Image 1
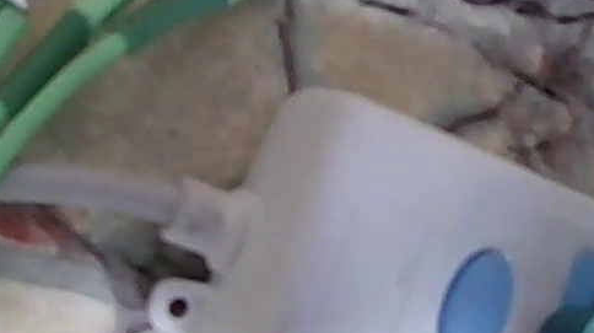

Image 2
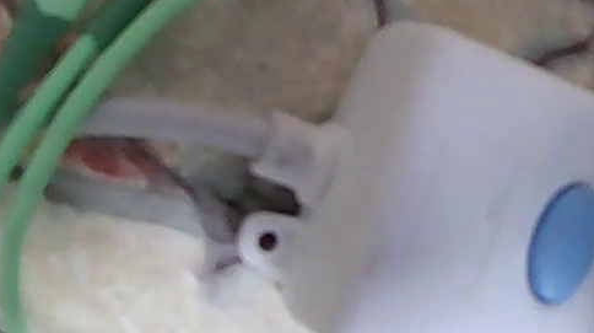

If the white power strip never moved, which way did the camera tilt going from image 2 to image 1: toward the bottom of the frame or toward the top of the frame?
Toward the top of the frame.

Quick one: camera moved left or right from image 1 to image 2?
Left.

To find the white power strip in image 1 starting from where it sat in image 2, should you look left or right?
Left.

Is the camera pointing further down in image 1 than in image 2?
No.

